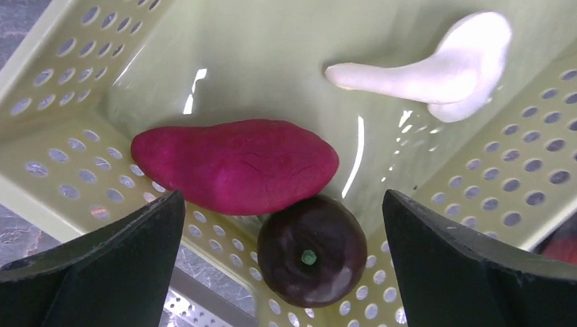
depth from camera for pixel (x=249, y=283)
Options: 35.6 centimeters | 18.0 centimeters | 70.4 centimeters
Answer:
18.0 centimeters
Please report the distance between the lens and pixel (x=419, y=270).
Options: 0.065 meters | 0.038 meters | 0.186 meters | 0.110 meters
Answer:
0.110 meters
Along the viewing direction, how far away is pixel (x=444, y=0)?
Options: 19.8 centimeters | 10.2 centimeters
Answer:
19.8 centimeters
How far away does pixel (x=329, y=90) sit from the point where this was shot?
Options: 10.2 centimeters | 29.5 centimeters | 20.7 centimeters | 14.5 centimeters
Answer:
20.7 centimeters
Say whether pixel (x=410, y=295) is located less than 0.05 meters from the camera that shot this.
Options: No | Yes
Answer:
No
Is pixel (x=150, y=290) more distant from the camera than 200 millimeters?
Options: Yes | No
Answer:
No
